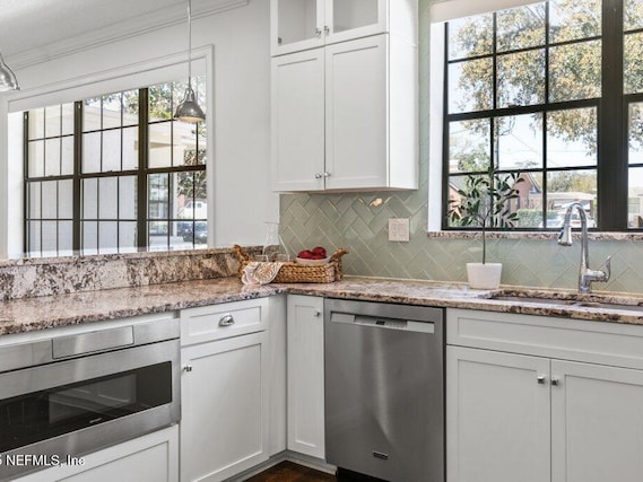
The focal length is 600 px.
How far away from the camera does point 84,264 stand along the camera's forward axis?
258 centimetres

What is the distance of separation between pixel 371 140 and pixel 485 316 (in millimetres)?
1066

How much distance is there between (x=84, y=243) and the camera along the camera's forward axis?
555 cm

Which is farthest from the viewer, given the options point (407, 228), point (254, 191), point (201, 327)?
point (254, 191)

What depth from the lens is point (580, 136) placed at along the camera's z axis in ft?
9.10

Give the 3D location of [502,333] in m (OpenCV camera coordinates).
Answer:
(0.68, 0.35, 2.24)

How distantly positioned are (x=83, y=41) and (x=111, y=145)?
87 centimetres

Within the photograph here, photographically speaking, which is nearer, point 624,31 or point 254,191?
point 624,31

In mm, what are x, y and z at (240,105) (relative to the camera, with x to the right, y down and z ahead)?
(-521, -869, 3821)

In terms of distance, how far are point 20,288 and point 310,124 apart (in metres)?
1.56

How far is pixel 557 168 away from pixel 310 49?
137 centimetres

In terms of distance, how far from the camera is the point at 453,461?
7.76 ft

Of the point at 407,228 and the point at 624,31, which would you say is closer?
the point at 624,31

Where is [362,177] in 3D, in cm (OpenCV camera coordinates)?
(20, -31, 294)

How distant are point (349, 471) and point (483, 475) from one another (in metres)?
0.69

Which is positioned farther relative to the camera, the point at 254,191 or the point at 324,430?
the point at 254,191

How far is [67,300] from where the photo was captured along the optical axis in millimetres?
2308

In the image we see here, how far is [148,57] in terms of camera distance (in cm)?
442

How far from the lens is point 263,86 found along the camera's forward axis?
369 cm

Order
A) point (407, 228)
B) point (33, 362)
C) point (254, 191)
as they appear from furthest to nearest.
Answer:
point (254, 191) → point (407, 228) → point (33, 362)

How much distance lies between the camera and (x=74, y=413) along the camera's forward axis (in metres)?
1.94

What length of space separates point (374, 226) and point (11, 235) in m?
4.28

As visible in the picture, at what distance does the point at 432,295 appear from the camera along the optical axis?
8.27 feet
